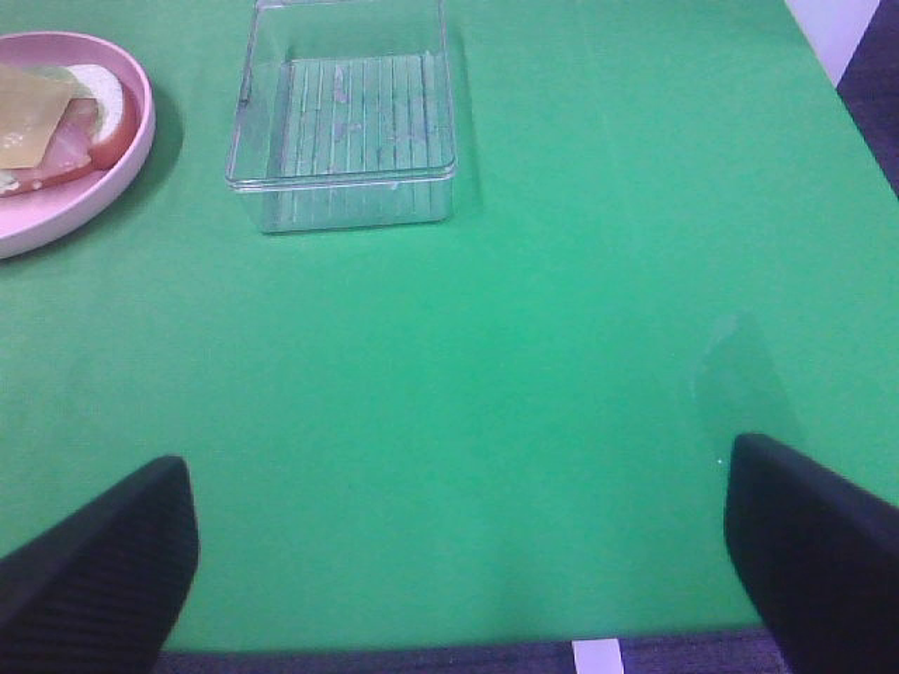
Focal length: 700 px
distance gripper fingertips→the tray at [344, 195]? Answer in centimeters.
31.5 centimetres
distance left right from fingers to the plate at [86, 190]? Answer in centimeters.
22.3 centimetres left
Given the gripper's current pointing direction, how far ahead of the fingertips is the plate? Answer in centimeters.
35.2 centimetres
